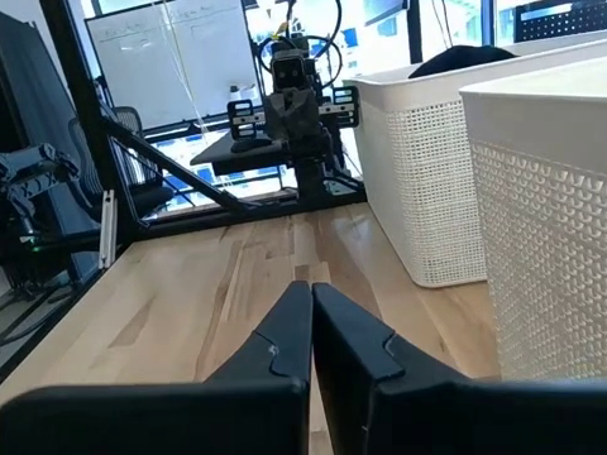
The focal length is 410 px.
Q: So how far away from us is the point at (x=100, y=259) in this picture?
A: About 69.6 centimeters from the camera.
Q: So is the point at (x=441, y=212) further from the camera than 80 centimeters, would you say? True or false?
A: false
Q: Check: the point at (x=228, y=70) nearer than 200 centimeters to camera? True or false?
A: false
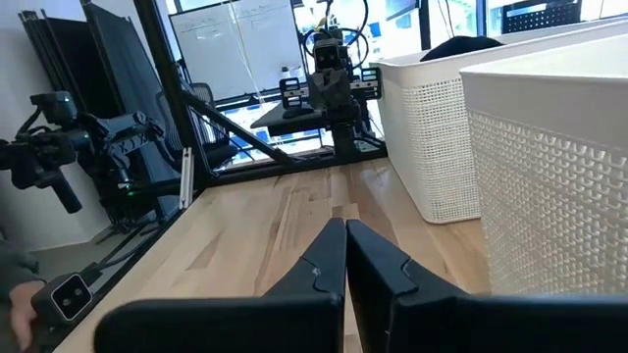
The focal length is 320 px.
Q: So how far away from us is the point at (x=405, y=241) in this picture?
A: About 42.3 centimeters from the camera.
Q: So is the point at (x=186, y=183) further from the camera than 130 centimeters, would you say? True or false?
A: false
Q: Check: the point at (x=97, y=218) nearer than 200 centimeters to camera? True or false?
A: false
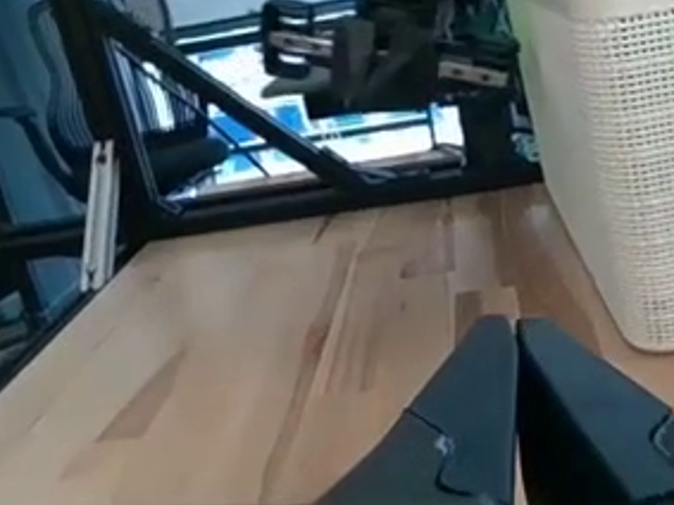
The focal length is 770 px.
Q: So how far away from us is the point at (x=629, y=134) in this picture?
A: About 37.2 centimeters from the camera.
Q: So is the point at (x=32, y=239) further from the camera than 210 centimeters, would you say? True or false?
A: false
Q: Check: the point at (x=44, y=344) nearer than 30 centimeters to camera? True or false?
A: false
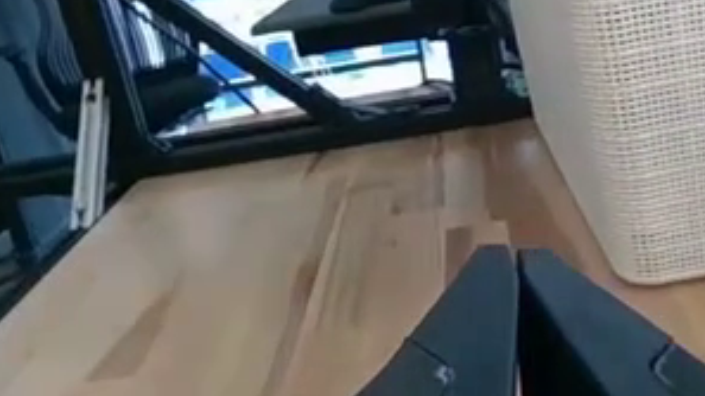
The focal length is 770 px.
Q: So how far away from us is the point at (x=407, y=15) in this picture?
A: About 79.9 centimeters from the camera.
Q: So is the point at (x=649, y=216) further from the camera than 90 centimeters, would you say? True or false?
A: false
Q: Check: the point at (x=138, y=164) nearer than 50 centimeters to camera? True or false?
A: false
